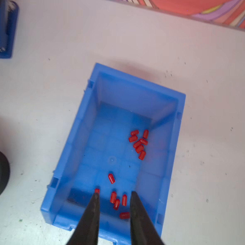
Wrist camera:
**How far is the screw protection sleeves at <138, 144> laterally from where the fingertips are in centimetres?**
right 4.8

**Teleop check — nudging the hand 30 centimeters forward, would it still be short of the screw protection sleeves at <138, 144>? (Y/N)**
N

